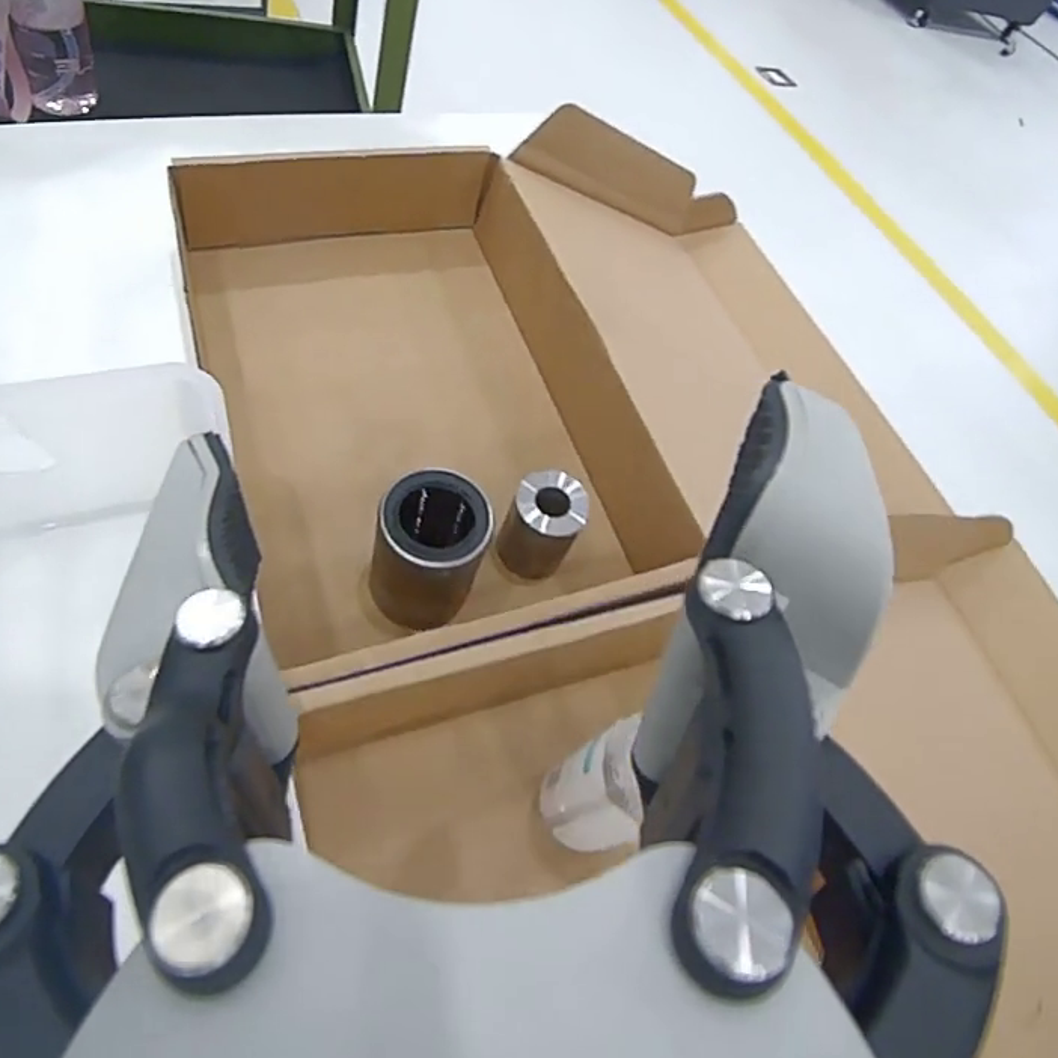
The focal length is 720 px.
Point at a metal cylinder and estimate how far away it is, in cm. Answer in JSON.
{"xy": [431, 523], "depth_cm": 34.4}
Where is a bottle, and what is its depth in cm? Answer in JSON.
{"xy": [36, 15], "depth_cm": 72.1}
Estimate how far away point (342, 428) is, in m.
0.42
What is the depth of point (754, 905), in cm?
5.8
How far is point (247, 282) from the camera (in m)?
0.47
